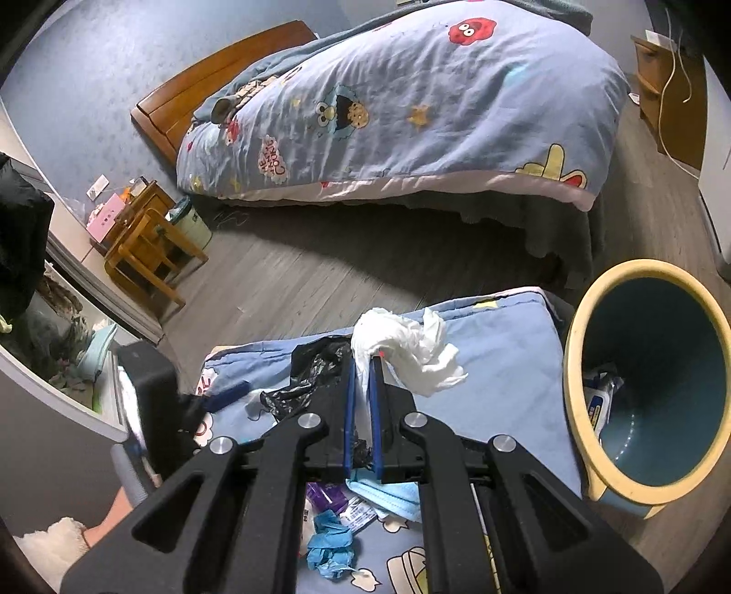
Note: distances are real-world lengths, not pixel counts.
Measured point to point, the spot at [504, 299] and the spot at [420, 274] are 38.4 centimetres apart.
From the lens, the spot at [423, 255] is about 69.8 centimetres away.
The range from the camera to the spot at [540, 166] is 22.0 centimetres.
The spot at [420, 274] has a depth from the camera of 66.8 centimetres.
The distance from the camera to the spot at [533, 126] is 20.8 centimetres.
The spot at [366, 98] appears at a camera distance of 42.2 centimetres.
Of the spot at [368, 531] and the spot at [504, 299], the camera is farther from the spot at [504, 299].
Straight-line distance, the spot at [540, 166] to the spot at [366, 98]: 35.6 centimetres.
